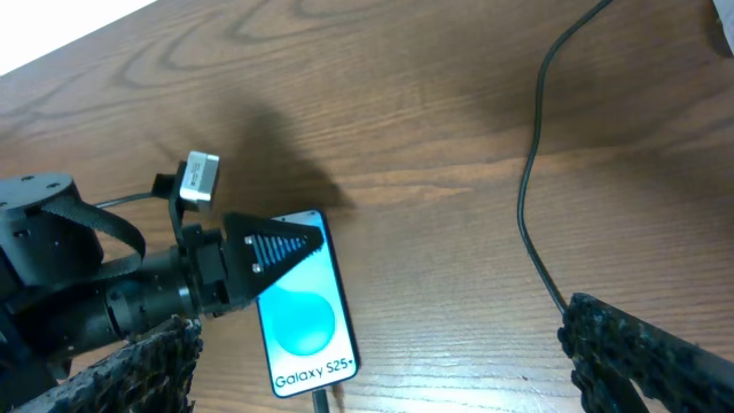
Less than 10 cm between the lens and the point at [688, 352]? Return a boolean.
true

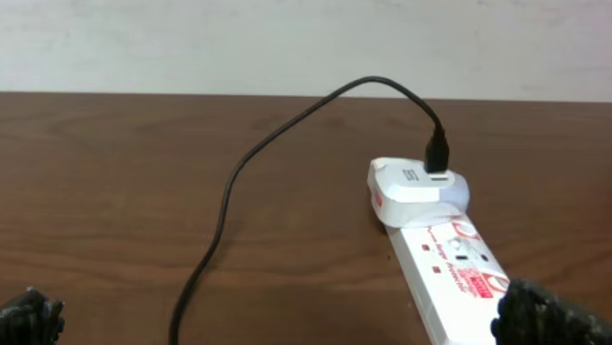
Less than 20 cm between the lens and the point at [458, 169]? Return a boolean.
false

